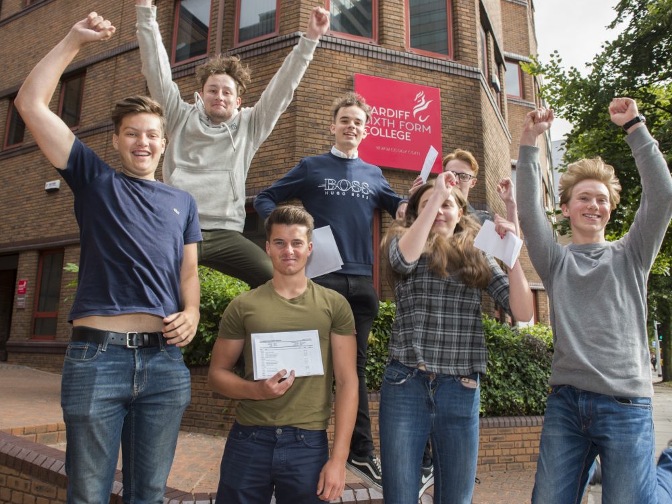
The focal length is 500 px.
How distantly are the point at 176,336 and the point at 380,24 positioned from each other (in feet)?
27.3

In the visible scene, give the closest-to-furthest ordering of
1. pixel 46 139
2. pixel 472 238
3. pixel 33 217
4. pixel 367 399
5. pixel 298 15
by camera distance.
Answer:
pixel 46 139 < pixel 472 238 < pixel 367 399 < pixel 298 15 < pixel 33 217

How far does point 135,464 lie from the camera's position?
1.94 metres

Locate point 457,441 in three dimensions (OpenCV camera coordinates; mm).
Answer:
(502, 784, 2064)

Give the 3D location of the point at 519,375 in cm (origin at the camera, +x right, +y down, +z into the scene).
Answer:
(211, 142, 574)

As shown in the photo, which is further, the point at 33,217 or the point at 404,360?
the point at 33,217

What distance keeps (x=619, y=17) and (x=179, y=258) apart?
13808 millimetres

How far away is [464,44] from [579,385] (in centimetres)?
859

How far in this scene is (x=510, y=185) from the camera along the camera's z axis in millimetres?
2593

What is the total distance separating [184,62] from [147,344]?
338 inches

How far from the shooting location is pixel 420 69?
8808 mm

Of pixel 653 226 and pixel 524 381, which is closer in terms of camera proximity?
pixel 653 226

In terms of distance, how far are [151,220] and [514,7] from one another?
16306mm

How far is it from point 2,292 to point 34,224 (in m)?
2.80

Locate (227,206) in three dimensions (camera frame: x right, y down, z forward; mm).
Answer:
(-606, -254, 2785)

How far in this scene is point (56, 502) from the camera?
341 cm

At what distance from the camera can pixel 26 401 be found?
5.65m

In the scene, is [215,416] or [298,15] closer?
[215,416]

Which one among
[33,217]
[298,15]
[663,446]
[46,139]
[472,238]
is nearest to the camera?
[46,139]

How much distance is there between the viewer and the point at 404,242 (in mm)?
2207

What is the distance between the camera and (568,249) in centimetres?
233

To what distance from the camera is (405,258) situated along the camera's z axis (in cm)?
221

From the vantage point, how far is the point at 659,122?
11.1m
